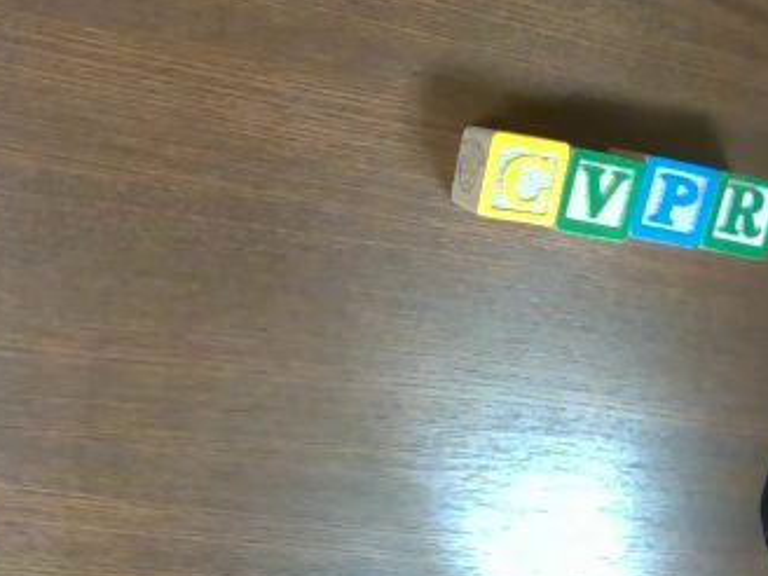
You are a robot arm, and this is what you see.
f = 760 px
> what's the side-to-side gap from the fingers to the blue block located at x=682, y=186
Measure in inches.
Right by 4.9 in
> Checking: how far is the blue block located at x=682, y=186 from my camera right now, in inches?
10.9 in
